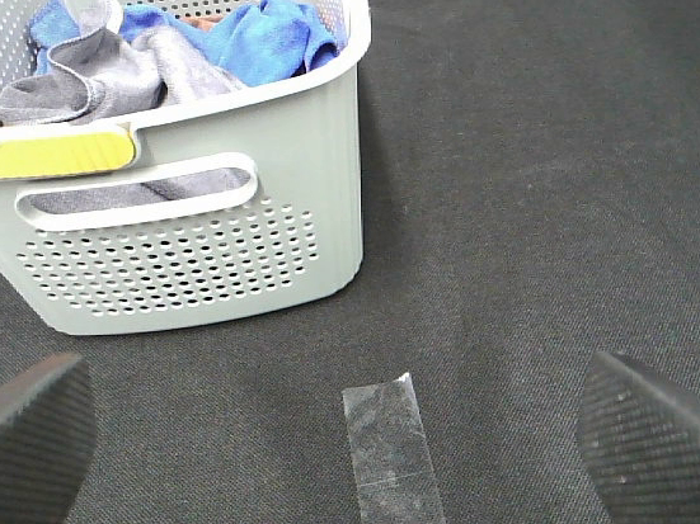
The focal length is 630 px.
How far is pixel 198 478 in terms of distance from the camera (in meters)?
0.371

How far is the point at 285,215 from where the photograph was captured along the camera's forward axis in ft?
1.163

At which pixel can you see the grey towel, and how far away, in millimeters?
(113, 64), 470 millimeters

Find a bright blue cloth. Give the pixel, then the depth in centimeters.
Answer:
(258, 36), 49.8 centimeters

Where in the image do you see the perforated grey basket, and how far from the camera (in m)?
(189,263), 0.369 m

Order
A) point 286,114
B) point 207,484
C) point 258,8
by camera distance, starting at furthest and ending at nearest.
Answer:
point 258,8 > point 207,484 > point 286,114

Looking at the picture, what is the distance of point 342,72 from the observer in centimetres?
29.1

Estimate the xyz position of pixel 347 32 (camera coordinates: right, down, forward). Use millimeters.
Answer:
(-1, -131, 353)

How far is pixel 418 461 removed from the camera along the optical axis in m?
0.369

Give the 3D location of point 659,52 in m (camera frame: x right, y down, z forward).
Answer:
(0.292, -0.198, 0.594)

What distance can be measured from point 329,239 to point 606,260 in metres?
0.203

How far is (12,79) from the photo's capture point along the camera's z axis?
0.476m

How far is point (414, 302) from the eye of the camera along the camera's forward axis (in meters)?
0.437

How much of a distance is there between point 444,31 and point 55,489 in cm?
62.1

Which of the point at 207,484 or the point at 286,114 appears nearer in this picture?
the point at 286,114

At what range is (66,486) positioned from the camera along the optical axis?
11.0cm

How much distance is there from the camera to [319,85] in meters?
0.291

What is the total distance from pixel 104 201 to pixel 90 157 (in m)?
0.058

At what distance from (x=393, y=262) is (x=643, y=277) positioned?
17.1cm

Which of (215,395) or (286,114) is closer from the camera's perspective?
(286,114)
